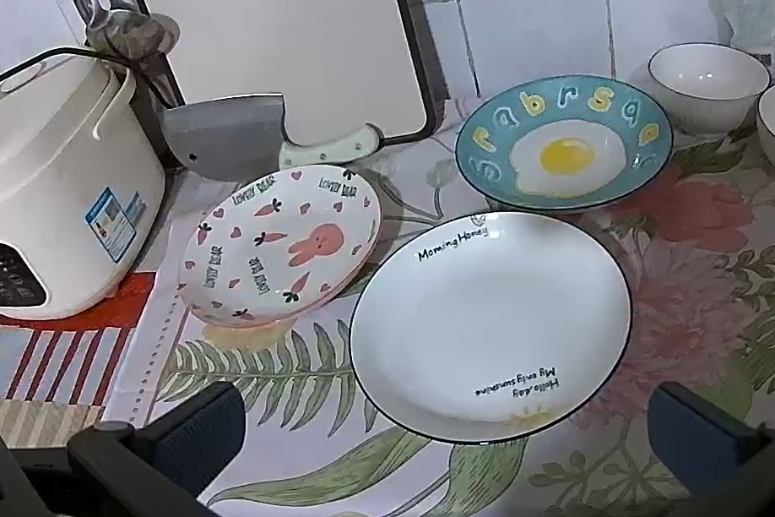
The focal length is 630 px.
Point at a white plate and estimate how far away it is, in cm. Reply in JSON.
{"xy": [489, 323], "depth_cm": 48.6}
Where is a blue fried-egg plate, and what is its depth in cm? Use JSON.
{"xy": [562, 152], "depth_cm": 60.2}
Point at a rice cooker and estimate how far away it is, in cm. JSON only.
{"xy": [32, 191], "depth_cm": 48.9}
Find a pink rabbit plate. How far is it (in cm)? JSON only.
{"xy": [281, 243], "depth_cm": 60.2}
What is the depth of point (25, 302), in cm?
55.4
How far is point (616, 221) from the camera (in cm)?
53.0
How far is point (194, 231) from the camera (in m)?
0.602
